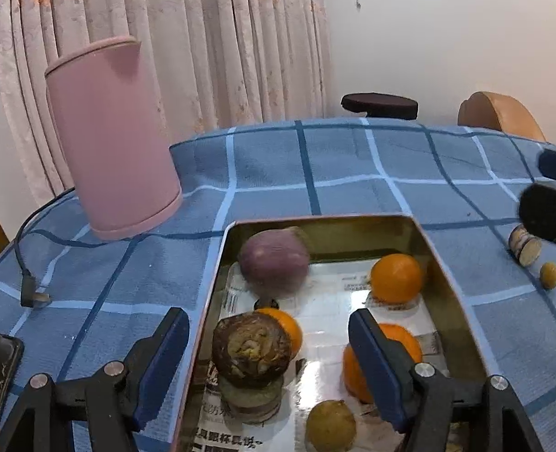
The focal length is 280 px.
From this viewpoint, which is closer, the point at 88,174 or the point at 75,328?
the point at 75,328

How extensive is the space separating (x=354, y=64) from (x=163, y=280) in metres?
2.626

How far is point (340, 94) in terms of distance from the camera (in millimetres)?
2397

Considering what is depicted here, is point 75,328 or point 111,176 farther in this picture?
point 111,176

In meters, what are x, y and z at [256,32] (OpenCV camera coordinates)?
(-0.109, -1.073, 1.278)

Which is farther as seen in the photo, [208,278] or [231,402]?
[208,278]

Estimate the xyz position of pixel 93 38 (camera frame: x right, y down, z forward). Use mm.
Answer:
(-623, -659, 646)

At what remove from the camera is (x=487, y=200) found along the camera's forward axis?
30.4cm

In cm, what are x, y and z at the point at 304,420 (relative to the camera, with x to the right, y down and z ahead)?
(1.6, 10.7, 12.8)

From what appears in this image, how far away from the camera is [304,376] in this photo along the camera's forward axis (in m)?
0.152

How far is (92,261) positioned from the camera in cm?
26.0

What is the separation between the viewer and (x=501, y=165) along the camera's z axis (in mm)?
360

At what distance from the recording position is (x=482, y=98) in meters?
1.165

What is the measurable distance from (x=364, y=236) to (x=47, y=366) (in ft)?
0.937

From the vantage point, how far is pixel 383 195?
1.044 ft

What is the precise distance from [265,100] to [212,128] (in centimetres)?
46.6

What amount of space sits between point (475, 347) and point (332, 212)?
0.214 m

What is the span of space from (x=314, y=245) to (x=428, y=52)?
100.96 inches

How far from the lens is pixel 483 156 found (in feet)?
1.215

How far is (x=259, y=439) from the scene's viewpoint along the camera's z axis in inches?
4.65

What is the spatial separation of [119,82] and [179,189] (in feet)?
0.543

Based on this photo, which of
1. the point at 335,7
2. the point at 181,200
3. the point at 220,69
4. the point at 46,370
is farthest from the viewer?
the point at 335,7

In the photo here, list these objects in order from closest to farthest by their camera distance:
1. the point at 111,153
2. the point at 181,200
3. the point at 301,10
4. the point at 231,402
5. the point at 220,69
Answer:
the point at 231,402 < the point at 111,153 < the point at 181,200 < the point at 220,69 < the point at 301,10
